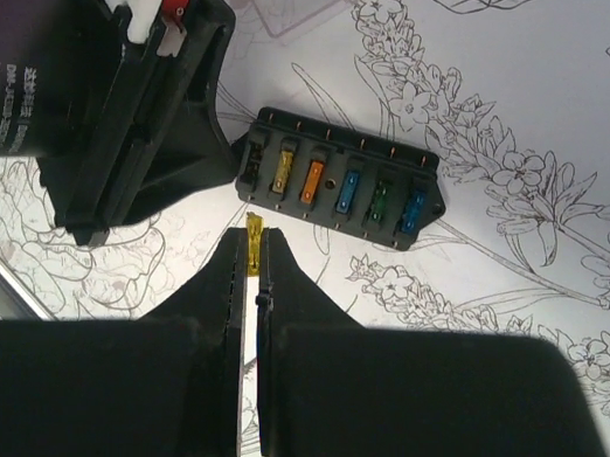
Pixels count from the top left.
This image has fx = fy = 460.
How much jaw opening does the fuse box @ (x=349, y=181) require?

Around 51 millimeters.

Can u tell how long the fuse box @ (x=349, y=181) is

Around 105 millimeters.

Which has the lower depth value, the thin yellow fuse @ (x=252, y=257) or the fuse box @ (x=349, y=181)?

The thin yellow fuse.

